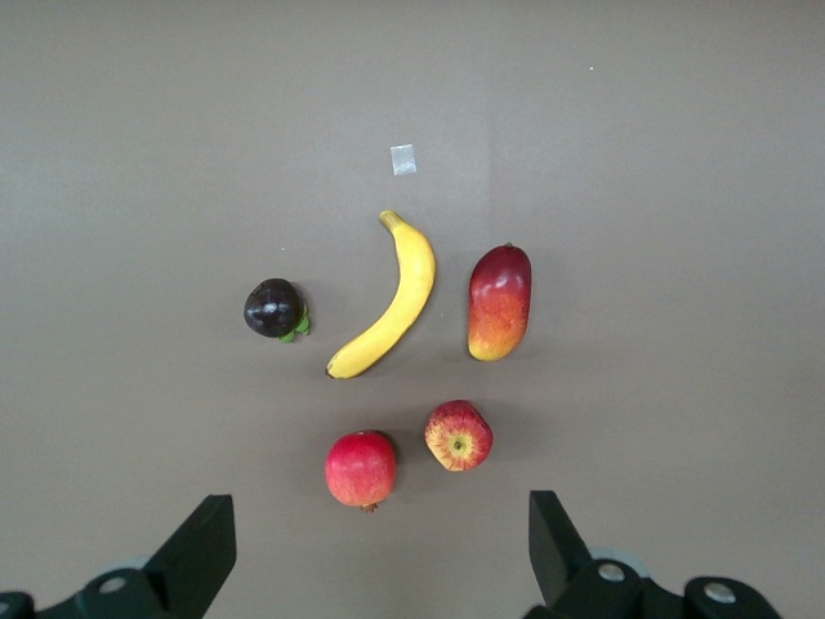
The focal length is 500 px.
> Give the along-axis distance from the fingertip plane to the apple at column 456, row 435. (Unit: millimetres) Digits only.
340
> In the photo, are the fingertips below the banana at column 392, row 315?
yes
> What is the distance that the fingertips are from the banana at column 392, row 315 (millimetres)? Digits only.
365
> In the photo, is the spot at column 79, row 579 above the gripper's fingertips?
no
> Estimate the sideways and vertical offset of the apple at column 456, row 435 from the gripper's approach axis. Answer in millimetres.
right by 51; down by 91
